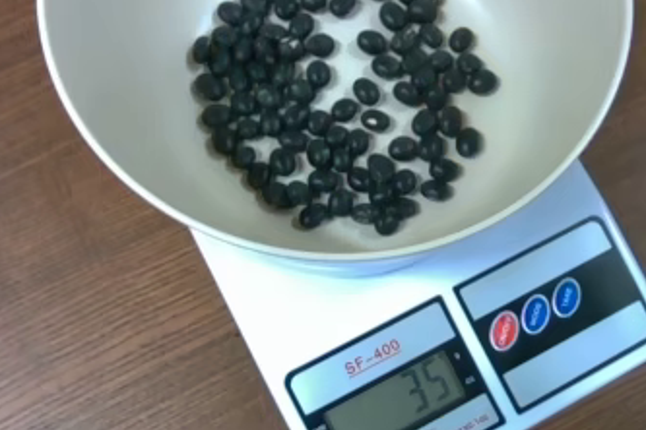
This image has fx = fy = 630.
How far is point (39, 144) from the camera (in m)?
0.269
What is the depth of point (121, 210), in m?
0.265
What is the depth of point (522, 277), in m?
0.249
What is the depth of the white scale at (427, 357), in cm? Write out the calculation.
Actual span: about 15.1 cm
Edge pixels: (268, 383), (608, 209)
Span in the image = sqrt((608 - 268)^2 + (383 - 209)^2) = 382 px
Distance from the camera = focal length * actual span / span in the image = 630 * 15.1 / 382 = 24.9 cm
